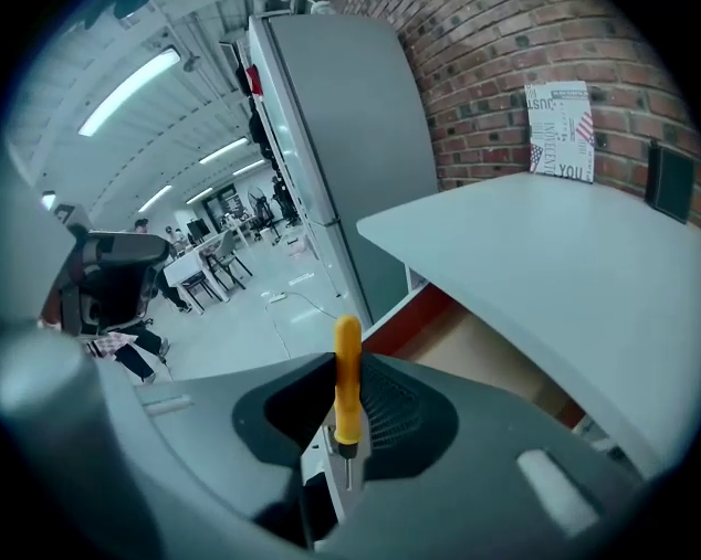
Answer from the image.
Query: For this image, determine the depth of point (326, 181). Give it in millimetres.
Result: Somewhere near 475 millimetres.
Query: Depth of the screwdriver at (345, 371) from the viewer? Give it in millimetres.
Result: 102 millimetres from the camera.
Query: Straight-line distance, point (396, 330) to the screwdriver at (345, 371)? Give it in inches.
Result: That's roughly 8.6 inches.
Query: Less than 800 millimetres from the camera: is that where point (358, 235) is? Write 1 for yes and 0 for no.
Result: 1
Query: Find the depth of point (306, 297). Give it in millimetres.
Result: Looks like 1473 millimetres.
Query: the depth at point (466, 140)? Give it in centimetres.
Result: About 44.3 centimetres from the camera.
